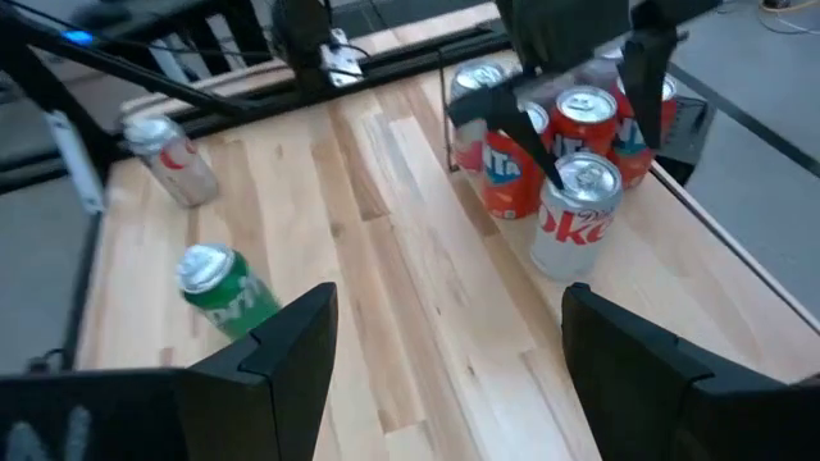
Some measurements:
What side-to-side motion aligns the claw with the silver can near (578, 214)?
Right by 12.5 cm.

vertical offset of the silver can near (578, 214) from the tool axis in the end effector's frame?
Down by 5.2 cm.

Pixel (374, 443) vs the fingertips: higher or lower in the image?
Lower.

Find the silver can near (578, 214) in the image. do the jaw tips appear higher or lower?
Lower.

